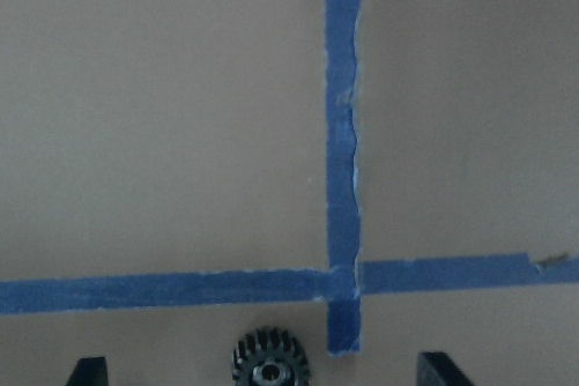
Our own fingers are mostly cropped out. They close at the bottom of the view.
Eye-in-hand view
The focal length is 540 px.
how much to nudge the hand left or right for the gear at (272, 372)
right: 0.4 centimeters
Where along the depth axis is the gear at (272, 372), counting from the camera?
15.6 centimeters
